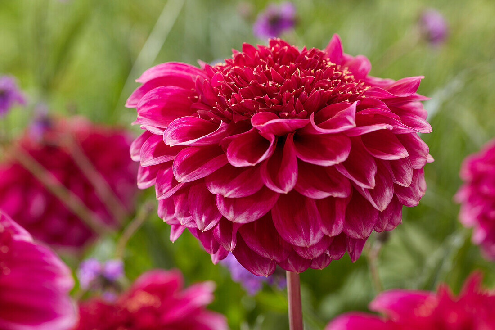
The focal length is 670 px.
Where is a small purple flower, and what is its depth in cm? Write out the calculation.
Location: (434, 26)
Endpoints: (427, 9), (439, 44)
Size in pixels = √((439 − 427)² + (44 − 9)²) = 37 px
Real size ≈ 2.8 cm
Depth = focal length × real size ÷ size in pixels = 670 × 2.8 ÷ 37 = 50.7 cm
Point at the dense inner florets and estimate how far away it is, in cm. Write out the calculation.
Location: (276, 83)
Endpoints: (199, 88), (364, 83)
Size in pixels = √((364 − 199)² + (88 − 83)²) = 165 px
Real size ≈ 5.4 cm
Depth = focal length × real size ÷ size in pixels = 670 × 5.4 ÷ 165 = 21.9 cm
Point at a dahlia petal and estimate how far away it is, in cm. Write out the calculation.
Location: (247, 205)
Endpoints: (219, 211), (277, 198)
Size in pixels = √((277 − 219)² + (211 − 198)²) = 59 px
Real size ≈ 1.7 cm
Depth = focal length × real size ÷ size in pixels = 670 × 1.7 ÷ 59 = 19.3 cm
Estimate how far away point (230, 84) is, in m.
0.22
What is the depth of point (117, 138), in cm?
48.8
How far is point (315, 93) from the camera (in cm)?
21.3
